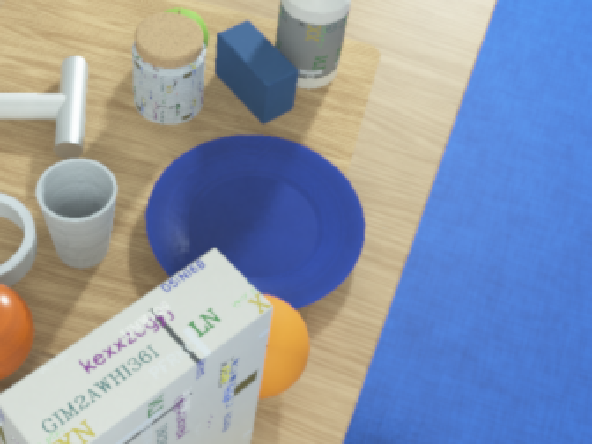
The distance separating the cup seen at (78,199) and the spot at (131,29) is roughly 260 mm.
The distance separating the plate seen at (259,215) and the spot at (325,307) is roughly 109 mm.
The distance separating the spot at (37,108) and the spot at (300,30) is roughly 263 mm.
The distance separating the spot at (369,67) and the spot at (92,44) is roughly 291 mm.
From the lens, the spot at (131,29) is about 1067 mm away.
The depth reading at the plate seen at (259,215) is 937 mm.
